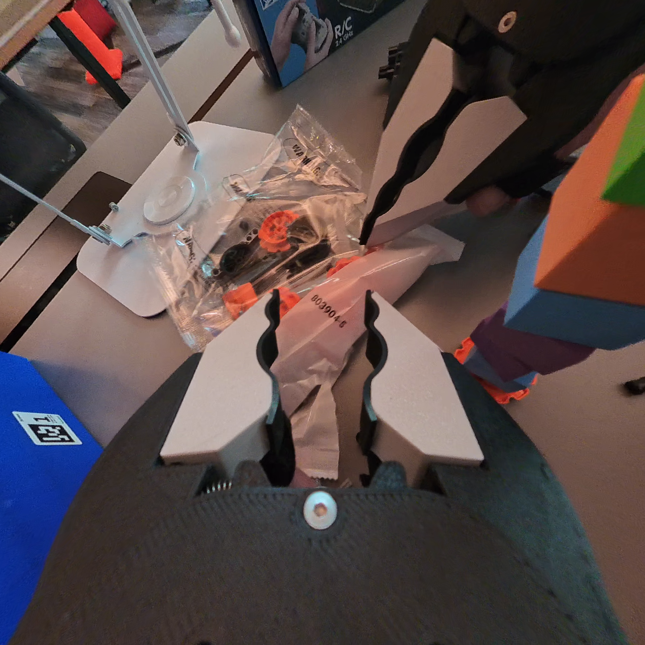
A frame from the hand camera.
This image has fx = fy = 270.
Query: Estimate the real-world distance between the spot at pixel (461, 121) and the spot at pixel (275, 365).
Result: 6 inches
Query: Give me the range from the camera to the spot at pixel (275, 365).
[A] 11 inches
[B] 7 inches
[C] 4 inches
[D] 17 inches
Result: B
Query: Which one is more distant from the lens: the spot at pixel (461, 121) or the spot at pixel (313, 99)?
[A] the spot at pixel (461, 121)
[B] the spot at pixel (313, 99)
Result: B
Query: Tell me the distance from the viewpoint to the spot at pixel (591, 80).
[A] 4 inches
[B] 7 inches
Result: A
